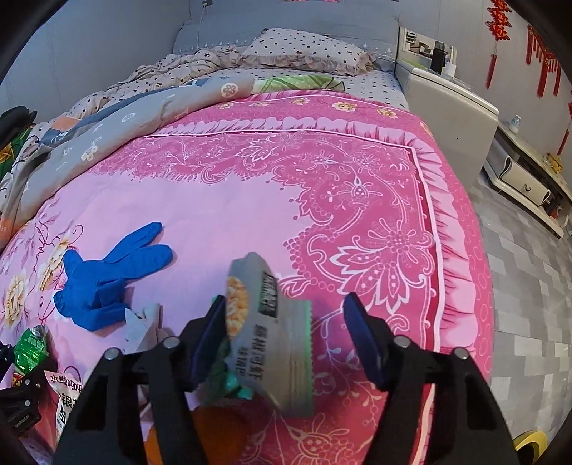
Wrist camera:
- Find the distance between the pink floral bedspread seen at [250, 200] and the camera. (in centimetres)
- 19.9 cm
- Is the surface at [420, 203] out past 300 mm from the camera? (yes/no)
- no
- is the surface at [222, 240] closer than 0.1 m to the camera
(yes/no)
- no
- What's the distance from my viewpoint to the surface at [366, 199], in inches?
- 7.3 in
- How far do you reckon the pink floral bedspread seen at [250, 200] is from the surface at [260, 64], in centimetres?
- 130.6 cm
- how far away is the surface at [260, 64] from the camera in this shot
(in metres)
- 0.989 m
